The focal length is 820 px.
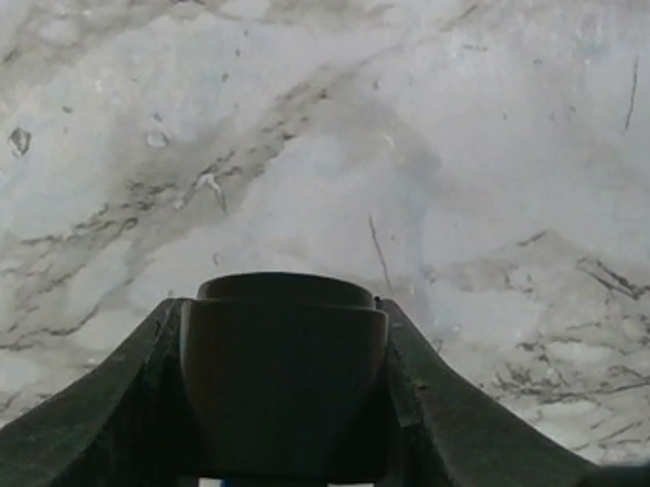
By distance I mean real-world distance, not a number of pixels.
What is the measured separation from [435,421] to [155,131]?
0.170m

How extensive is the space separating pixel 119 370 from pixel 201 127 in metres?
0.141

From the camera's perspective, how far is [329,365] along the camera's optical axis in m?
0.114

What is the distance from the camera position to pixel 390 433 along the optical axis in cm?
11.5

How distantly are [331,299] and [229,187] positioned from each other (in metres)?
0.123

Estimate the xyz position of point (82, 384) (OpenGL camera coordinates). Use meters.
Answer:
(-0.030, -0.017, -0.102)

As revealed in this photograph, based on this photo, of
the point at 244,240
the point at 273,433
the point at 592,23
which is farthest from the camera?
the point at 244,240

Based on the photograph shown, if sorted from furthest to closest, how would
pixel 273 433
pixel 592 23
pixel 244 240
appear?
pixel 244 240, pixel 592 23, pixel 273 433

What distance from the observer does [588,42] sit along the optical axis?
0.739 feet

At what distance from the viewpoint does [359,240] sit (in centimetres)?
24.2

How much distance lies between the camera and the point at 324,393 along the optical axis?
11.4 centimetres

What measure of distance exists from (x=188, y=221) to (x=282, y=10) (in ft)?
0.222

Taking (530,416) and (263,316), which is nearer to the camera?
(263,316)

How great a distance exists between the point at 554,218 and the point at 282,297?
0.459 feet

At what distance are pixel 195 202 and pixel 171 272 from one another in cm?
2.3

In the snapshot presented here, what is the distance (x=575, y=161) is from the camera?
0.765 ft

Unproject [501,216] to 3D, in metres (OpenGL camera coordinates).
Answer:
(0.051, 0.008, -0.238)

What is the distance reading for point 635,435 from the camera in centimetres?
25.1

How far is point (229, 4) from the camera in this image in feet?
0.750

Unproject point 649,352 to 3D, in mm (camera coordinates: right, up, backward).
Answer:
(96, -32, -245)

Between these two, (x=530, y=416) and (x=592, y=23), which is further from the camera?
(x=530, y=416)

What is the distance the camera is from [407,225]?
240 millimetres

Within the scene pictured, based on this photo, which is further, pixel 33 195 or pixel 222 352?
pixel 33 195
